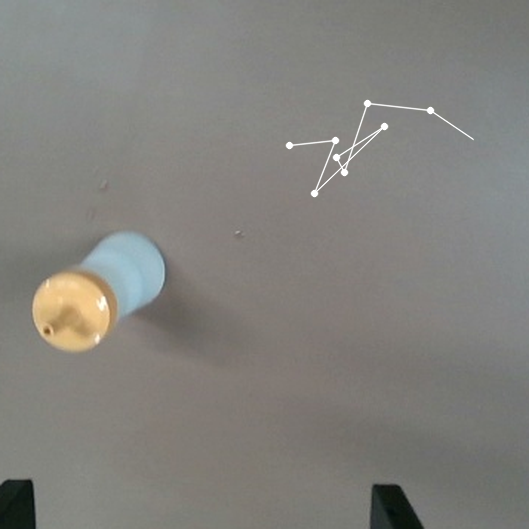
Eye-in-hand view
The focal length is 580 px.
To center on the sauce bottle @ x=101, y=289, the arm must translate left.
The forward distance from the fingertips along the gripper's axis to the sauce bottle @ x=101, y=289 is 22.4 cm.
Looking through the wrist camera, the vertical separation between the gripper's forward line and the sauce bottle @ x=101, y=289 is 3.2 cm up.
